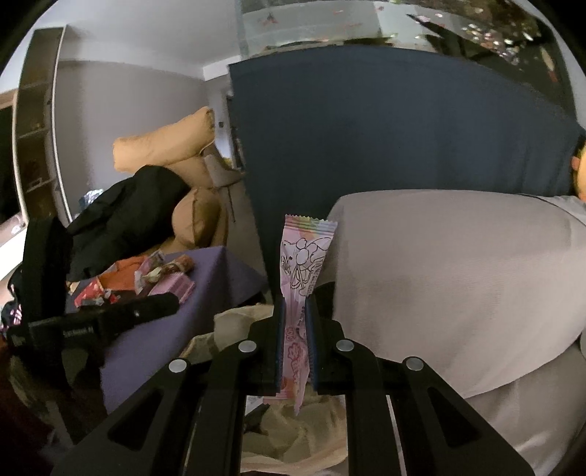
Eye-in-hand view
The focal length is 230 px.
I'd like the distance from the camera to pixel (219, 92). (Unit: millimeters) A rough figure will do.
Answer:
4055 millimetres.
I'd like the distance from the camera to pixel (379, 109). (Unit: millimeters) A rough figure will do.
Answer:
304 millimetres.
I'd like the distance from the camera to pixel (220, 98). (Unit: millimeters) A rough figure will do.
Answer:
4202 millimetres.
